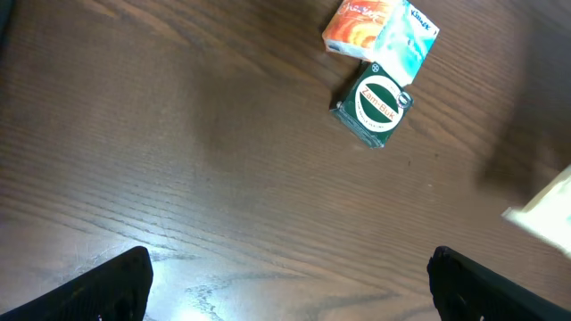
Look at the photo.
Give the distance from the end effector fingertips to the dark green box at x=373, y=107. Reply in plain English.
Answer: The dark green box at x=373, y=107 lies roughly 22.6 centimetres from the fingertips.
